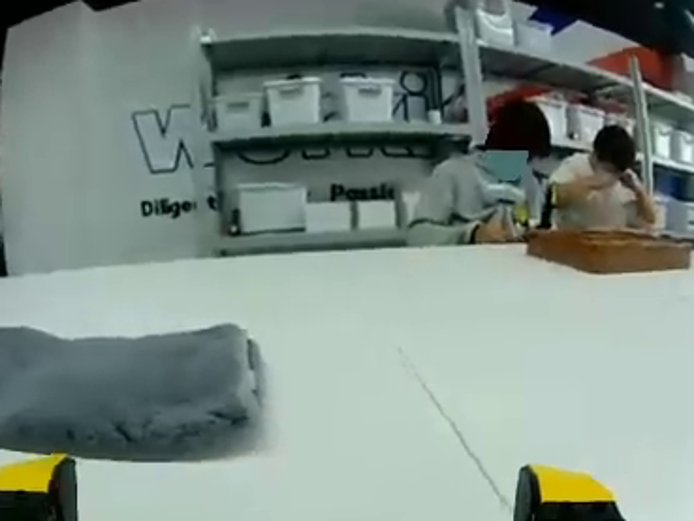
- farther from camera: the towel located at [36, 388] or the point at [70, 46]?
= point at [70, 46]
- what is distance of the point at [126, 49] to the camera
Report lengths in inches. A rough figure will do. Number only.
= 89
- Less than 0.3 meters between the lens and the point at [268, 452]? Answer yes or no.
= Yes.
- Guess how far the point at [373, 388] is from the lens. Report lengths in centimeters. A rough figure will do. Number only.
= 25
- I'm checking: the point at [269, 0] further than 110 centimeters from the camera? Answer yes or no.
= Yes.
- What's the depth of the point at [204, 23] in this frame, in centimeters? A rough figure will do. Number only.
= 236
